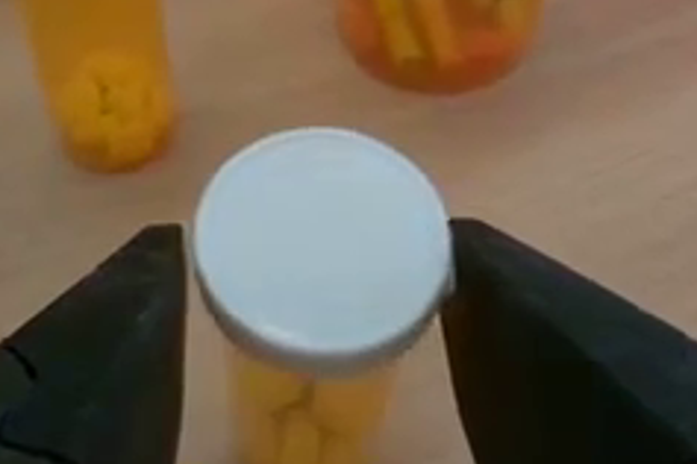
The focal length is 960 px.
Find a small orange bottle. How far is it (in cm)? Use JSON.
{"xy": [322, 295], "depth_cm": 9.6}
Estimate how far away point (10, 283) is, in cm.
16.6
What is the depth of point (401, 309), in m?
0.095
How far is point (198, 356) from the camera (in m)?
0.156
